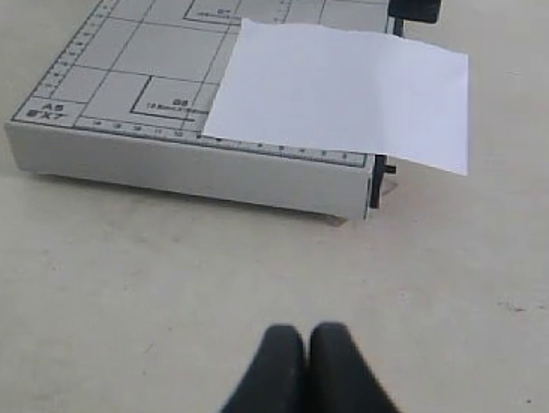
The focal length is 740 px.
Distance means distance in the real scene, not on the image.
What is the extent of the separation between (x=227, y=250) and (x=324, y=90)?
9.7 centimetres

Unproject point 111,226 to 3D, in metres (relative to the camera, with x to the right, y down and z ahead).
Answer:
(-0.079, 0.009, 0.365)

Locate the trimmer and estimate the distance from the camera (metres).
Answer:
[135, 44], 0.412 metres

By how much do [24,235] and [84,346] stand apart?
2.92 inches

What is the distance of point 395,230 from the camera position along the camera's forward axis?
36.3 centimetres

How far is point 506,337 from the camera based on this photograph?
0.319 metres

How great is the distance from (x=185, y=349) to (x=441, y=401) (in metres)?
0.107

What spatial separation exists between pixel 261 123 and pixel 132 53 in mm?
95

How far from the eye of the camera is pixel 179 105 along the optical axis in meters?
0.371

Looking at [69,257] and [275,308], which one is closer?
[275,308]

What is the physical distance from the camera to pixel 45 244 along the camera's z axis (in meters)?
0.358

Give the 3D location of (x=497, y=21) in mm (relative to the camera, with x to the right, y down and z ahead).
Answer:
(154, -128, 502)

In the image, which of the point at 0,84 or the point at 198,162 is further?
the point at 0,84

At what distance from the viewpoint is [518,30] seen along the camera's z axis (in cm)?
49.3

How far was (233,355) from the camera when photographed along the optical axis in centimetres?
31.3

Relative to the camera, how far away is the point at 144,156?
1.178 feet

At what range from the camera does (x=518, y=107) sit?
0.433 m

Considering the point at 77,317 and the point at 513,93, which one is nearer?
the point at 77,317
